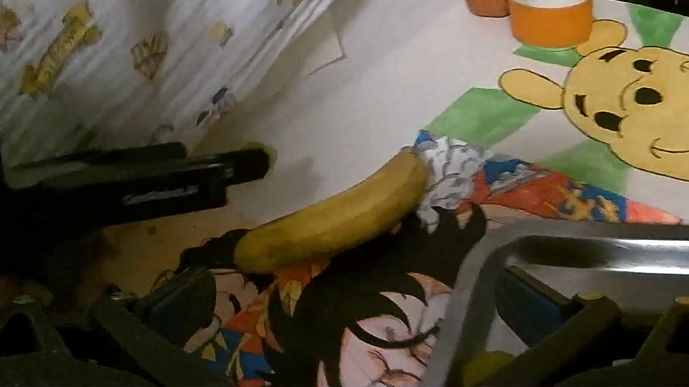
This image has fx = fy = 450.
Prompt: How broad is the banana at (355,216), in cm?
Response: 3.0

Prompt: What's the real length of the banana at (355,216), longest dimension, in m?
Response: 0.128

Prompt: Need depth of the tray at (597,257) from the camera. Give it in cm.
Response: 20.4

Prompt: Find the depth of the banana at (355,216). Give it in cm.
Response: 25.2

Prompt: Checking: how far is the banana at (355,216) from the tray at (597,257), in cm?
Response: 13.5

